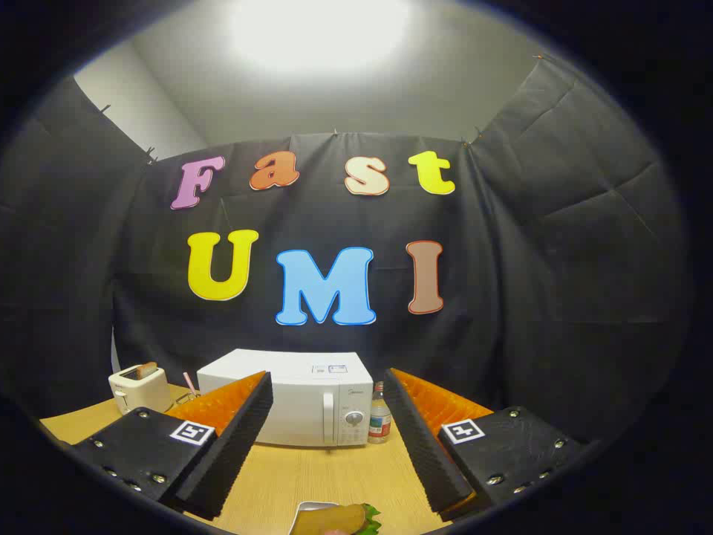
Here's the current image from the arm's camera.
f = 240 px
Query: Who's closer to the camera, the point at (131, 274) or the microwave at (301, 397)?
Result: The microwave at (301, 397)
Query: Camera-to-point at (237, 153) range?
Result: About 38.7 inches
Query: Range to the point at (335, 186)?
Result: About 37.4 inches
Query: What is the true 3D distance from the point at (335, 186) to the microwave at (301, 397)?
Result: About 34.2 inches
